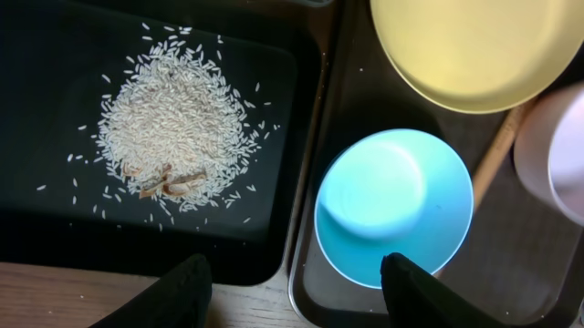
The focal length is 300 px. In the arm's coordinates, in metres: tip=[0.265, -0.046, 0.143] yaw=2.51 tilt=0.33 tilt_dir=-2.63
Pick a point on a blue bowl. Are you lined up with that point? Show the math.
Blue bowl: at (394, 205)
Going straight down, the gripper lands at: (266, 177)
Gap right in the picture ≈ 0.112 m
Gap up in the picture ≈ -0.027 m
Picture right, in the arm's axes = (cos(yaw), sin(yaw)) = (cos(2.51), sin(2.51)) = (-0.807, 0.590)
Picture up, in the arm's axes = (-sin(yaw), cos(yaw)) = (-0.590, -0.807)
Move = gap right × picture right + gap up × picture up = 0.112 × (-0.807, 0.590) + (-0.027) × (-0.590, -0.807) = (-0.074, 0.088) m
Target = tip + move = (0.265, -0.046) + (-0.074, 0.088) = (0.191, 0.042) m
Length of the move = √((-0.074)² + 0.088²) = 0.115 m
Lined up (within 0.02 m)? 0.115 ≥ 0.02, so no
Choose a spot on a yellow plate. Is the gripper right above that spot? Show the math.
Yellow plate: at (479, 51)
Going straight down, the gripper lands at: (266, 177)
Gap right in the picture ≈ 0.178 m
Gap up in the picture ≈ 0.105 m
Picture right, in the arm's axes = (cos(yaw), sin(yaw)) = (cos(2.51), sin(2.51)) = (-0.807, 0.590)
Picture up, in the arm's axes = (-sin(yaw), cos(yaw)) = (-0.590, -0.807)
Move = gap right × picture right + gap up × picture up = 0.178 × (-0.807, 0.590) + 0.105 × (-0.590, -0.807) = (-0.206, 0.020) m
Target = tip + move = (0.265, -0.046) + (-0.206, 0.020) = (0.059, -0.026) m
Length of the move = √((-0.206)² + 0.020²) = 0.207 m
Lined up (within 0.02 m)? 0.207 ≥ 0.02, so no
